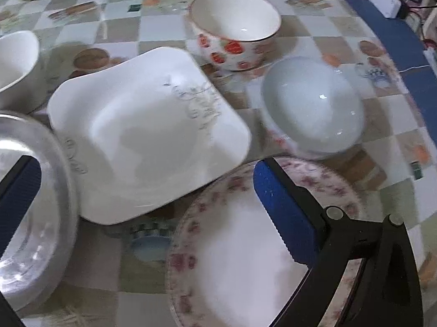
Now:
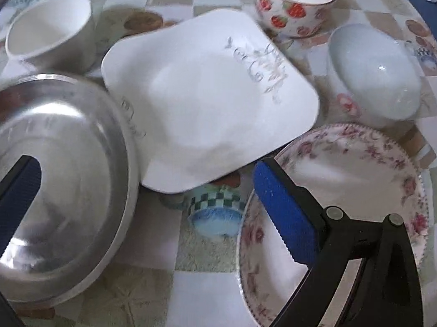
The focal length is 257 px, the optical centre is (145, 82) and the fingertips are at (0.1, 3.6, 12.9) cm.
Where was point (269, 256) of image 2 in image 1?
[203, 280]
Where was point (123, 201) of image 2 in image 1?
[66, 230]
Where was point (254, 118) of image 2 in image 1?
[189, 153]
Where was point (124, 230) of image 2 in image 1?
[67, 256]
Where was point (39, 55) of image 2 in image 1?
out of view
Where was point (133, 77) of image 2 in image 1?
[77, 116]
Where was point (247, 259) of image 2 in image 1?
[179, 284]
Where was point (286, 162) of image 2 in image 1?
[215, 196]
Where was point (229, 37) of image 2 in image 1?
[168, 75]
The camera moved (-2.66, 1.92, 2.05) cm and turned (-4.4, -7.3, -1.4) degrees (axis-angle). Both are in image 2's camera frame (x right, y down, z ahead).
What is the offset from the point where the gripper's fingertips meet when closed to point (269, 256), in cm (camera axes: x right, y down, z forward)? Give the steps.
Same point in image 1: (203, 280)
Lens distortion: too large to triangulate
Depth ≈ 13.4 cm
Right of the camera ≈ 8.7 cm
Down from the camera ≈ 12.3 cm
Offset = (right, down, depth) − fingertips = (8.7, 12.3, 13.4) − (0.1, 3.6, 12.9) = (8.6, 8.7, 0.5) cm
Between the fingers? no
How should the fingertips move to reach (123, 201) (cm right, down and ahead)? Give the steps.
Same point in image 1: (66, 230)
Lens distortion: too large to triangulate
Depth ≈ 16.7 cm
Right of the camera ≈ -1.5 cm
Down from the camera ≈ 8.4 cm
Offset = (right, down, depth) − fingertips = (-1.5, 8.4, 16.7) − (0.1, 3.6, 12.9) = (-1.6, 4.8, 3.8) cm
Between the fingers? no
